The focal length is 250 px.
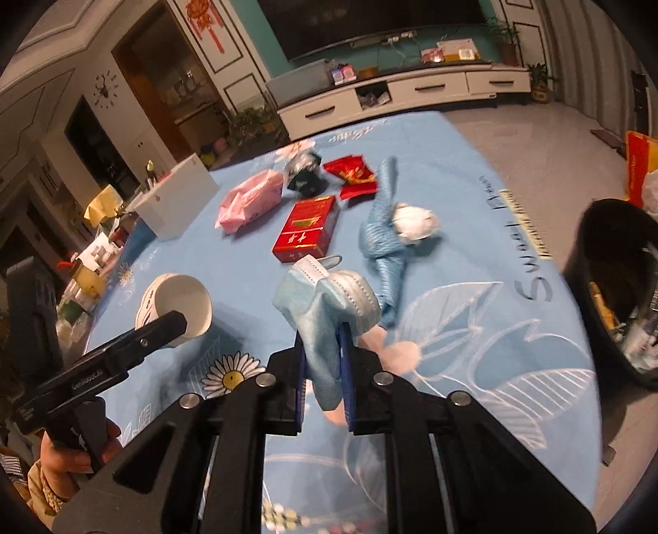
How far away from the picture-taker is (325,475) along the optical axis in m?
0.125

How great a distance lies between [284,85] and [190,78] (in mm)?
2766

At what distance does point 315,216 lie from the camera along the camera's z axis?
27.9 centimetres

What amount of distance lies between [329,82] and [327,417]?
1.981m

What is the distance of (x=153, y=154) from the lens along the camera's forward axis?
2.272m

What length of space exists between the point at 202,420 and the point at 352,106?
6.319 ft

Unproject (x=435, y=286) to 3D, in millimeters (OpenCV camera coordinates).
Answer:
(89, 16, 192)

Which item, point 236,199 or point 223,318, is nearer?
point 223,318

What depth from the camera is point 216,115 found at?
3074 mm

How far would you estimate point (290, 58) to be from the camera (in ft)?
4.857

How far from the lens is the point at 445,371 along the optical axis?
0.146 meters

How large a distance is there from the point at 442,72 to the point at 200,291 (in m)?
1.968

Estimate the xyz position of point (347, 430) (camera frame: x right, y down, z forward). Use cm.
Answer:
(1.4, 11.1, 14.4)

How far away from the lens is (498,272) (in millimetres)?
173

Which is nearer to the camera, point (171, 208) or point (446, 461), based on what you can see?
point (446, 461)

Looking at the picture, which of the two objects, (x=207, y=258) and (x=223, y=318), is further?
(x=207, y=258)

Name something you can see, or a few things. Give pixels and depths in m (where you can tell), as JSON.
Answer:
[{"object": "crumpled light-blue face mask", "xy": [325, 304], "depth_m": 0.110}, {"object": "black trash bin", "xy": [617, 288]}]

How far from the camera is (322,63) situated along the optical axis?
4.527 feet
